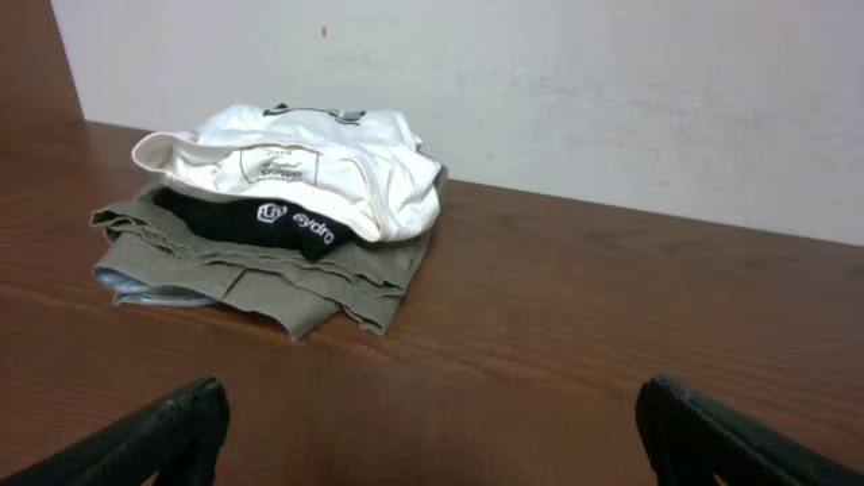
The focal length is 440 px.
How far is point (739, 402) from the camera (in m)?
0.333
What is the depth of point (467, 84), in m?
0.558
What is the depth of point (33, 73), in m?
0.568
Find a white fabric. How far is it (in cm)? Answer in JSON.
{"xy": [304, 157], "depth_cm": 35.6}
